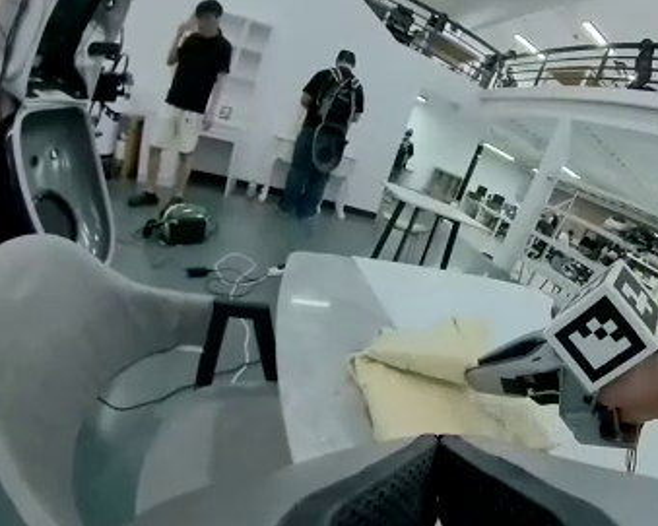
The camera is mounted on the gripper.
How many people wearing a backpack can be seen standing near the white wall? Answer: One person wearing a backpack is standing near the white wall.
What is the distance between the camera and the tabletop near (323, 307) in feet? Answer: That's 1.6 ft.
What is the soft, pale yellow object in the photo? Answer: It is a folded piece of cloth.
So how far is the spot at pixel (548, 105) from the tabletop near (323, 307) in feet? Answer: roughly 15.7 ft
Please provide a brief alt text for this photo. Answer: Gripper handling fabric on a table in a large workspace
